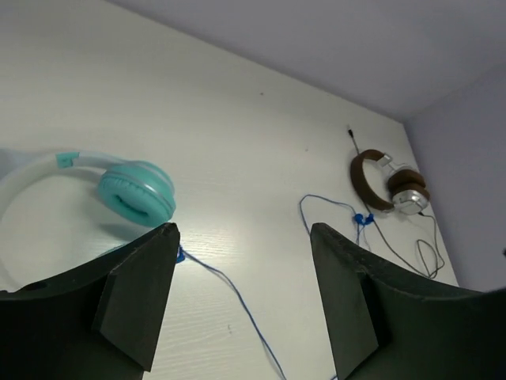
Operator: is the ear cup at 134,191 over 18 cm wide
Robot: No
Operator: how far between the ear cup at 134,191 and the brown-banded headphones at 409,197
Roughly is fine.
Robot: 61 cm
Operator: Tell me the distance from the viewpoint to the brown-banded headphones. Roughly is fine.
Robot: 71 cm
